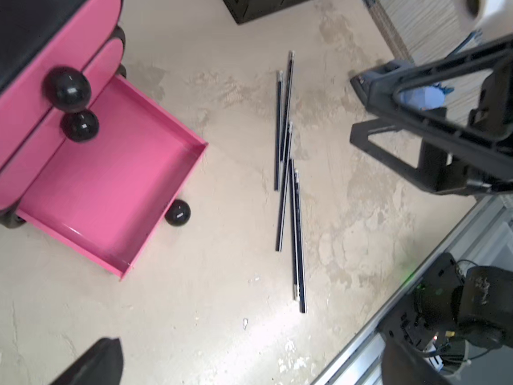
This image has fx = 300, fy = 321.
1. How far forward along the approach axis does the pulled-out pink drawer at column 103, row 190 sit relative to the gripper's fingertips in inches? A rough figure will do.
10 inches
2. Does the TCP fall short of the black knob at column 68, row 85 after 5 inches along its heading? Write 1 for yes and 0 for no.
1
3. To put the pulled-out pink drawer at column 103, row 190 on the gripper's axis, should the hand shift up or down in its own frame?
Down
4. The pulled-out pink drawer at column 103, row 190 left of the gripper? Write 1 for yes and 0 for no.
1
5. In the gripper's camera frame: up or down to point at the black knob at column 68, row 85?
Up
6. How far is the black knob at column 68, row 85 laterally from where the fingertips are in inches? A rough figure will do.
5 inches left
